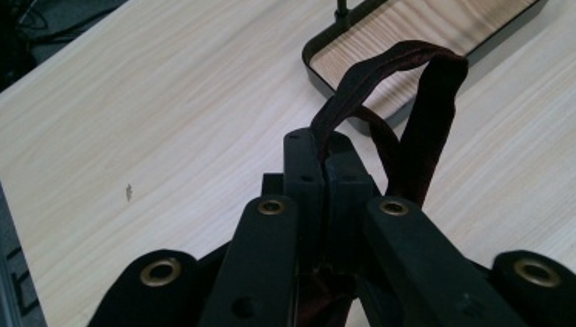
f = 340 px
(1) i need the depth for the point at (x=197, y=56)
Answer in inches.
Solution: 13.6
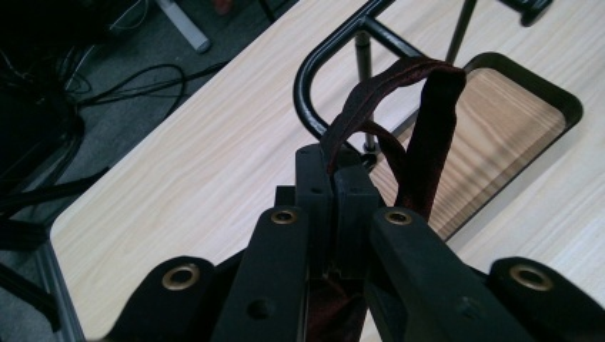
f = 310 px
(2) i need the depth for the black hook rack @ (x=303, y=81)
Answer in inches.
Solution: 5.6
